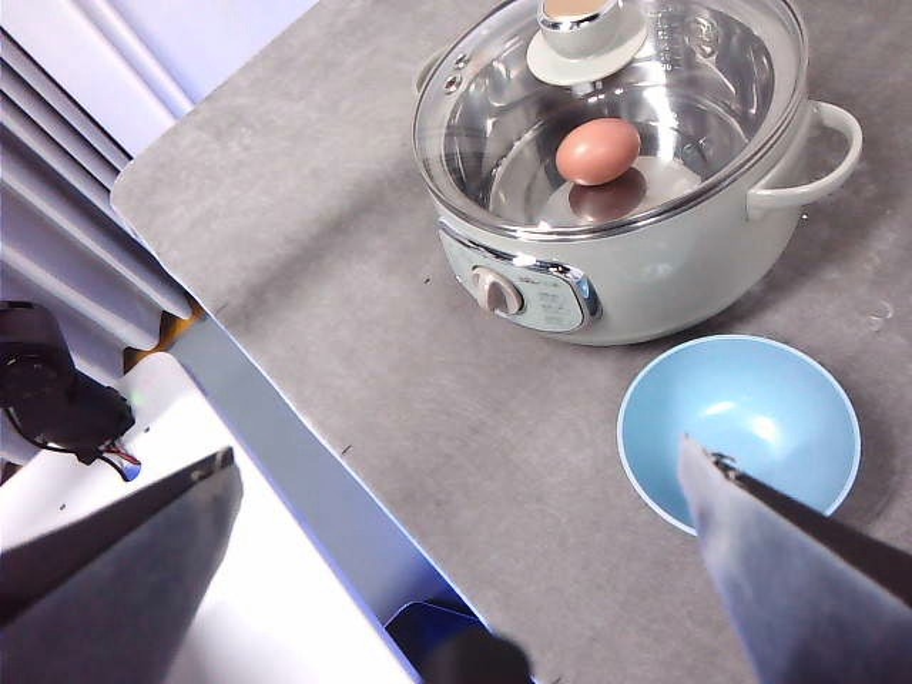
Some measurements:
The steamer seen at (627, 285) right of the gripper?
(A) No
(B) Yes
Answer:
(B) Yes
How far away along the pointing direction is the bowl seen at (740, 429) from the gripper fingertips?
(A) 130 millimeters
(B) 75 millimeters
(C) 223 millimeters
Answer:
(C) 223 millimeters
From the wrist camera view, is the bowl on the gripper's left side?
(A) No
(B) Yes
Answer:
(A) No
How distant is the brown egg from the gripper fingertips?
(A) 206 millimeters
(B) 339 millimeters
Answer:
(B) 339 millimeters
